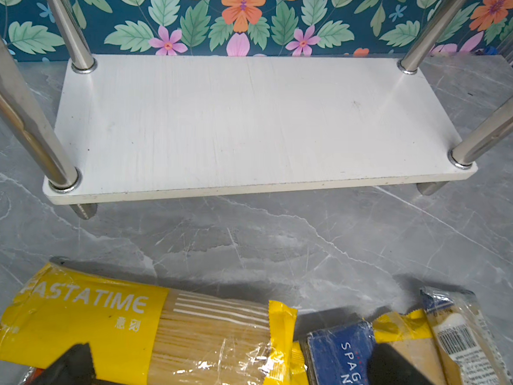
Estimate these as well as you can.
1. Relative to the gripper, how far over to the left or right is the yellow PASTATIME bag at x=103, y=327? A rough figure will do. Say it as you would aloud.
Left: eleven centimetres
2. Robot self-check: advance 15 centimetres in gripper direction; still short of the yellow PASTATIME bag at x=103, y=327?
No
